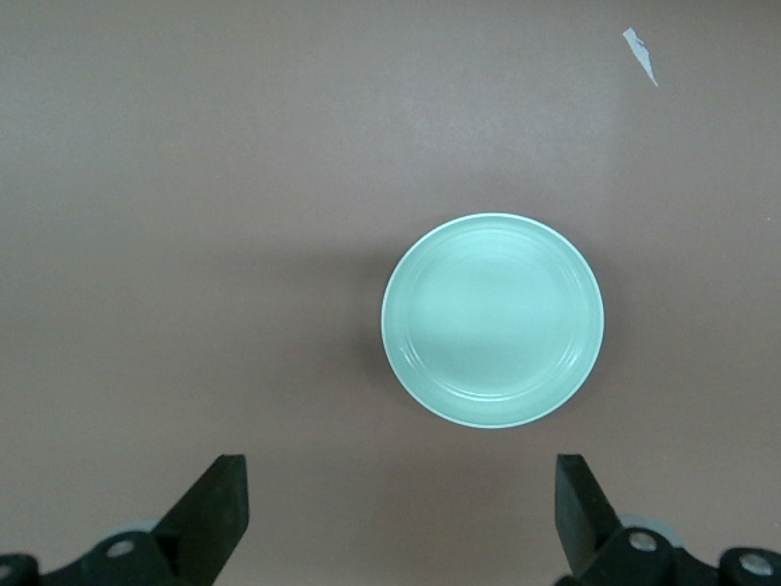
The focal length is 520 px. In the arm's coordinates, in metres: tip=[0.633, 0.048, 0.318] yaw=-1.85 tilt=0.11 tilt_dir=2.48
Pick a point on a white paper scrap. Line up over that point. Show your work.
White paper scrap: pixel (637, 45)
Where the gripper would land: (438, 270)
Gap right in the picture ≈ 0.175 m
Gap up in the picture ≈ 0.193 m
Picture right, in the arm's axes = (cos(yaw), sin(yaw)) = (cos(-1.85), sin(-1.85)) = (-0.276, -0.961)
Picture up, in the arm's axes = (-sin(yaw), cos(yaw)) = (0.961, -0.276)
Move = gap right · picture right + gap up · picture up = 0.175 · (-0.276, -0.961) + 0.193 · (0.961, -0.276) = (0.137, -0.221) m
Goal = tip + move = (0.633, 0.048) + (0.137, -0.221) = (0.770, -0.173) m
Length of the move = √(0.137² + (-0.221)²) = 0.260 m
Lined up to begin with (within 0.02 m)? 0.260 ≥ 0.02, so no
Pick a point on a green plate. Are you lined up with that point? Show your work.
Green plate: pixel (493, 309)
Where the gripper would land: (438, 270)
Gap right in the picture ≈ 0.050 m
Gap up in the picture ≈ -0.039 m
Picture right, in the arm's axes = (cos(yaw), sin(yaw)) = (cos(-1.85), sin(-1.85)) = (-0.276, -0.961)
Picture up, in the arm's axes = (-sin(yaw), cos(yaw)) = (0.961, -0.276)
Move = gap right · picture right + gap up · picture up = 0.050 · (-0.276, -0.961) + (-0.039) · (0.961, -0.276) = (-0.051, -0.037) m
Goal = tip + move = (0.633, 0.048) + (-0.051, -0.037) = (0.582, 0.011) m
Length of the move = √((-0.051)² + (-0.037)²) = 0.063 m
Lined up (within 0.02 m)? 0.063 ≥ 0.02, so no
